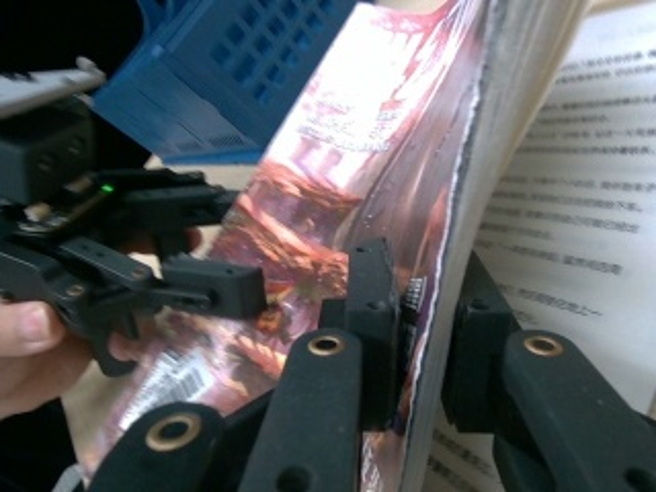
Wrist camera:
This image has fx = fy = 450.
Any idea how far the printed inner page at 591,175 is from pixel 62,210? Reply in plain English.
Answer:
Approximately 22.3 centimetres.
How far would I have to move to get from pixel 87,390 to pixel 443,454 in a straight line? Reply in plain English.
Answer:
Just about 28.0 centimetres.
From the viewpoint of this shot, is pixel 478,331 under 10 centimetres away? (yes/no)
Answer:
yes
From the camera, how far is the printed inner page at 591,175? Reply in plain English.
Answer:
Somewhere near 13.4 centimetres.
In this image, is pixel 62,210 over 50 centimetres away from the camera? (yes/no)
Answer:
no
